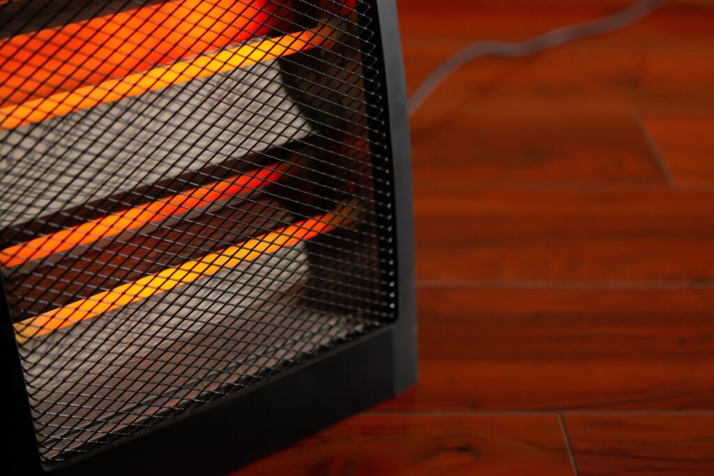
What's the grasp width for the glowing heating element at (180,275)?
Approximately 1.0 cm
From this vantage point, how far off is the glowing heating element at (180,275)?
Approximately 68.5 cm
